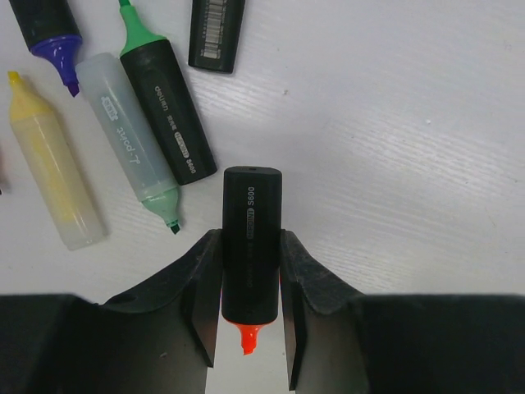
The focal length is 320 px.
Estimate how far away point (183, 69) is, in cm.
17.4
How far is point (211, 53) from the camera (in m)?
0.162
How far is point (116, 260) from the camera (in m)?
0.200
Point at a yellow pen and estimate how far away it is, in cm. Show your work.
Position in the image: (35, 126)
Edge pixels: (30, 166), (68, 149)
Apparent size = √((68 - 30)² + (166 - 149)²) = 42 px
True size ≈ 2.2 cm
Depth = focal length · true size / apparent size = 320 · 2.2 / 42 = 16.8 cm
